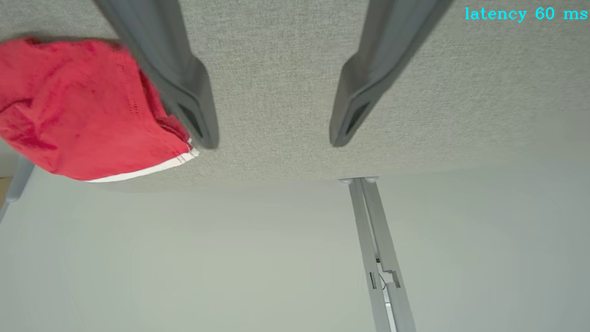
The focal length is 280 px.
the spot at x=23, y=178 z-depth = 746 millimetres.
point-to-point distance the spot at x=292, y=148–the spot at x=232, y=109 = 98 millimetres.
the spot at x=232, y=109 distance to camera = 282 millimetres.
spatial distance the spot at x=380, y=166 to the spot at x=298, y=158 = 131 millimetres.
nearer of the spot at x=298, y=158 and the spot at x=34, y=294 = The spot at x=298, y=158.
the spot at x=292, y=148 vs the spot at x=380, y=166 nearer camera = The spot at x=292, y=148.
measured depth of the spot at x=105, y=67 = 206 millimetres.
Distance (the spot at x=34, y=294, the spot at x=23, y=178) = 341 millimetres.
